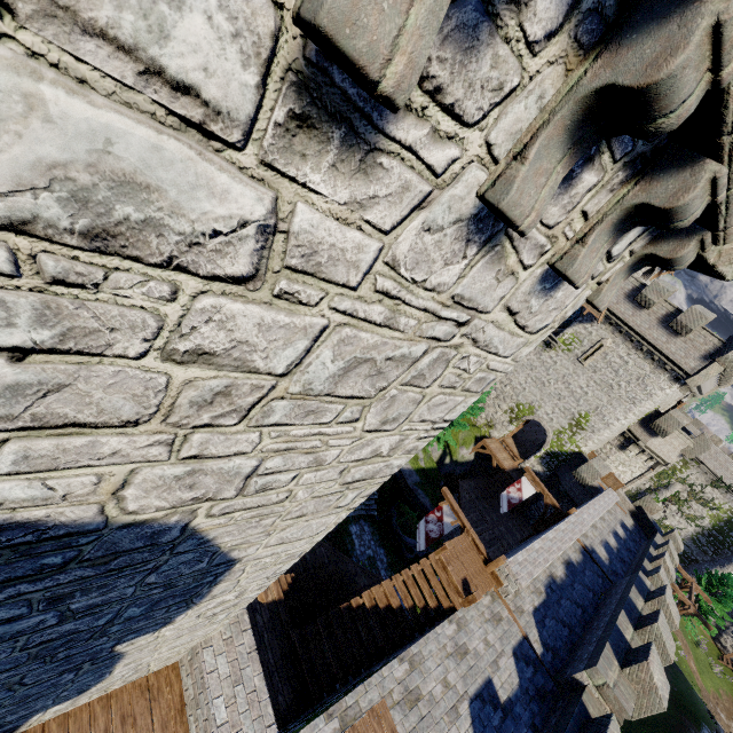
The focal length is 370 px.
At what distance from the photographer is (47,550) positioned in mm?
2189

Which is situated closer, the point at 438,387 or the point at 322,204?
the point at 322,204

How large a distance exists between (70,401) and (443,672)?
1242 centimetres

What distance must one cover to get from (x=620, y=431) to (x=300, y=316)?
36258 millimetres

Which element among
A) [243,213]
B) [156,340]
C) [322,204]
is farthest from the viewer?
[156,340]

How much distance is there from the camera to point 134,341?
1.41m

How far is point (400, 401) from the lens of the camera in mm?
2920

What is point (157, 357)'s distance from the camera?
1516mm

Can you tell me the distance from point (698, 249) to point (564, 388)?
32142mm

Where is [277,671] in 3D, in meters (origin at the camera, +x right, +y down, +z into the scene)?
(-2.49, 8.57, 10.29)

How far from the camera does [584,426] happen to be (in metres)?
30.1

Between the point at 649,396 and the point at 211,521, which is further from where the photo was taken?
the point at 649,396

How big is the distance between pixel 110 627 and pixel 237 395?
12.0 feet

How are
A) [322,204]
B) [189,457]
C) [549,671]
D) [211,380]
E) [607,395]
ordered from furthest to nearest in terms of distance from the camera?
[607,395] > [549,671] > [189,457] > [211,380] > [322,204]

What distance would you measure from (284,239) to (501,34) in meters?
0.98

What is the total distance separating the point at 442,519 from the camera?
52.4 ft

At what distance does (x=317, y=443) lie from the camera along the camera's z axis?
2803 mm

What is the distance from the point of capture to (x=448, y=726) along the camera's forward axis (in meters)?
9.17

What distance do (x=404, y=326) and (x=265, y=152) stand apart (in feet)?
4.11

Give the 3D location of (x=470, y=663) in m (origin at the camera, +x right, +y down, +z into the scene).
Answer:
(3.06, 8.78, 10.83)

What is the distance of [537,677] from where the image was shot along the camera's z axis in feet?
39.3

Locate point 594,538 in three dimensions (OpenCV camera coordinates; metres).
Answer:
(13.91, 10.49, 22.31)

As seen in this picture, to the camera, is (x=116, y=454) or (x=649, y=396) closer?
(x=116, y=454)
